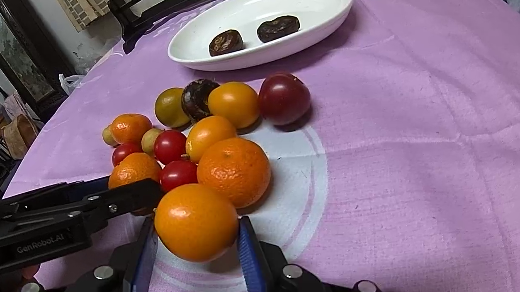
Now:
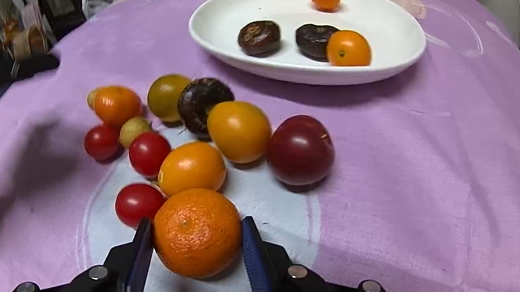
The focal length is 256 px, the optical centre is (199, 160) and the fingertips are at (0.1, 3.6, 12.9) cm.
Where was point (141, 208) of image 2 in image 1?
[181, 177]
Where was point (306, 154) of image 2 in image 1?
[287, 93]
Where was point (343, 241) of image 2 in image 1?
[344, 143]
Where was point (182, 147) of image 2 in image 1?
[197, 125]
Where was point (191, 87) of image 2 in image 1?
[188, 88]
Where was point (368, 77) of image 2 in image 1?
[316, 36]
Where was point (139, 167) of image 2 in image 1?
[167, 158]
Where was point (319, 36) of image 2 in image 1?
[277, 26]
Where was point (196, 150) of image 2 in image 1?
[208, 121]
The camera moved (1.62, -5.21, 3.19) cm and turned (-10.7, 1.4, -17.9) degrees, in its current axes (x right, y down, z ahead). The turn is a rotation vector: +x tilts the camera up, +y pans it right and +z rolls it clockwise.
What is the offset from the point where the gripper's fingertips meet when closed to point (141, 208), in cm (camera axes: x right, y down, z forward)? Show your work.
In image 1: (181, 177)
Lens distortion: small
Corrected for the turn = (181, 177) rotated by (10.7, -1.4, 17.9) degrees = (178, 122)
Disparity in y = 122 - 208 = -86 px
Pixels from centre = 122 - 160 = -38 px
Depth = (focal length · move down - pixels from centre · move ahead) / disparity = (256 · (-5.21) - (-38) · 3.19) / (-86) = (-1333.76 - (-121.22)) / (-86) = -1212.54 / (-86) = 14.1 cm
Right of the camera ≈ -3.3 cm
Down from the camera ≈ 2.8 cm
From the fingertips = (right, down, depth) - fingertips = (-3.3, 2.8, 14.1) - (0.1, 3.6, 12.9) = (-3.4, -0.8, 1.2) cm
Would the fingertips close on that exact spot? maybe
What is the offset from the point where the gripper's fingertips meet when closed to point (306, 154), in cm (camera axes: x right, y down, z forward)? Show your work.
In image 1: (287, 93)
Lens distortion: small
Corrected for the turn = (287, 93) rotated by (10.7, -1.4, 17.9) degrees = (310, 72)
Disparity in y = 72 - 154 = -82 px
Pixels from centre = 72 - 160 = -88 px
Depth = (focal length · move down - pixels from centre · move ahead) / disparity = (256 · (-5.21) - (-88) · 3.19) / (-82) = (-1333.76 - (-280.72)) / (-82) = -1053.04 / (-82) = 12.8 cm
Right of the camera ≈ 5.7 cm
Down from the camera ≈ -0.3 cm
From the fingertips = (right, down, depth) - fingertips = (5.7, -0.3, 12.8) - (0.1, 3.6, 12.9) = (5.6, -3.9, -0.1) cm
Would the fingertips close on that exact spot? no
